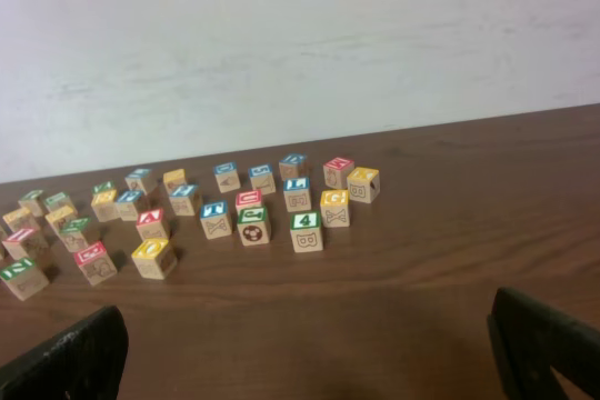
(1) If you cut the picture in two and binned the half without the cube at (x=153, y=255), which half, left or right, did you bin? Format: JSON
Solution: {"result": "right"}
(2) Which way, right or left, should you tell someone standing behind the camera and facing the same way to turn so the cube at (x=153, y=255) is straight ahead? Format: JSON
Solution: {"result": "left"}
